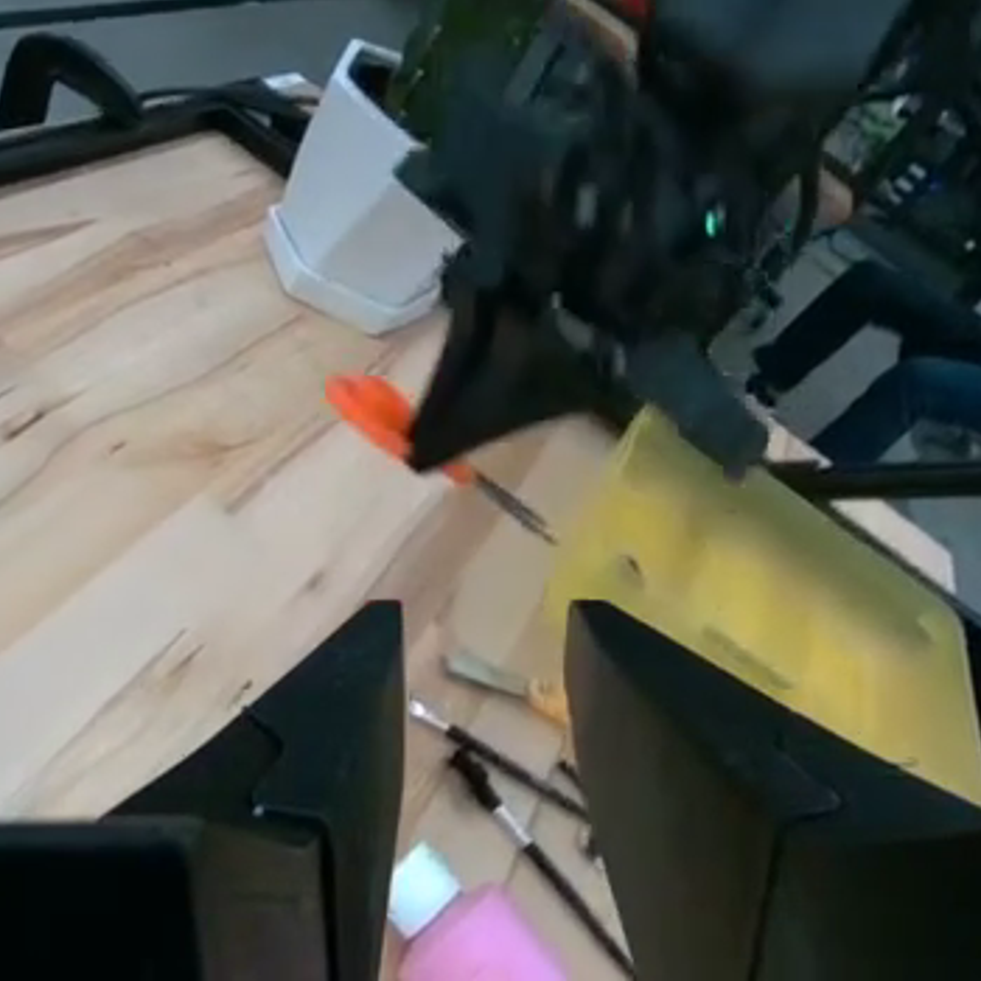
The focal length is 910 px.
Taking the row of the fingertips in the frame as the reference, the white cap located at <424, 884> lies below it.
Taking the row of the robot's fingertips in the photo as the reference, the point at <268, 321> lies above it.
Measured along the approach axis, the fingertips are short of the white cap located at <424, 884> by 16.6 centimeters.
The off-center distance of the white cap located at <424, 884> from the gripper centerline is 0.7 centimeters to the left.
